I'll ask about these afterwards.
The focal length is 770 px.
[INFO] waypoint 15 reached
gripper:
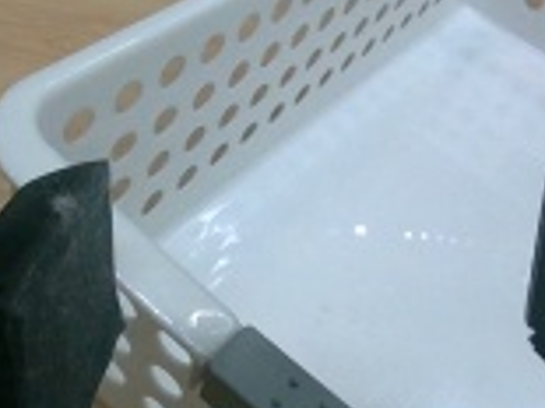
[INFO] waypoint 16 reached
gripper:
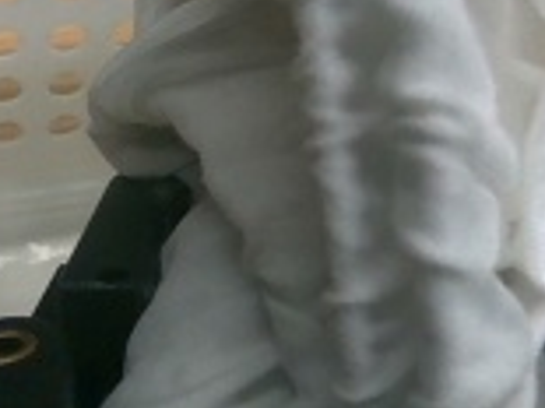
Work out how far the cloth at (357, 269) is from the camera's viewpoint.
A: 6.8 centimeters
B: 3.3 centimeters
A
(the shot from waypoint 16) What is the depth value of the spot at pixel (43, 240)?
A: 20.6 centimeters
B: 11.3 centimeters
A
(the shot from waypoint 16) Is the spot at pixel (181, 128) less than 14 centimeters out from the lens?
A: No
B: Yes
B
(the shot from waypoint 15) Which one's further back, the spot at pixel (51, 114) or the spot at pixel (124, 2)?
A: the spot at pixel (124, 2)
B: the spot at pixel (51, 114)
A
